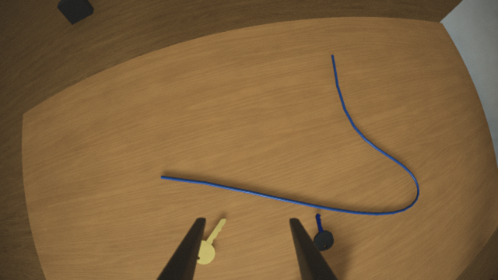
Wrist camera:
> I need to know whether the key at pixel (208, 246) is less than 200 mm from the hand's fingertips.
Yes
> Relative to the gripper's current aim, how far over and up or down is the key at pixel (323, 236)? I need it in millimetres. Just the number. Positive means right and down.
[85, 85]
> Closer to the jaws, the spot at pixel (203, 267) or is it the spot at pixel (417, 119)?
spot at pixel (203, 267)
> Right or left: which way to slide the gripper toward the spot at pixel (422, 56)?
right
